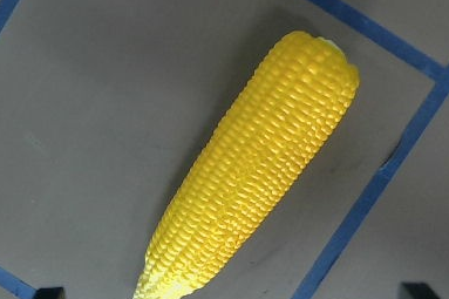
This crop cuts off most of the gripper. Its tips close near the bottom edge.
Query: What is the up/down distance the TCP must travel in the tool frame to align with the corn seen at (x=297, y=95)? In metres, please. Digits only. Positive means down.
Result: -0.049
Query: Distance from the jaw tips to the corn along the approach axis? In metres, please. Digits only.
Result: 0.113
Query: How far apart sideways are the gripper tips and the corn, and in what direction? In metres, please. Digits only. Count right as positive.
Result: +0.043
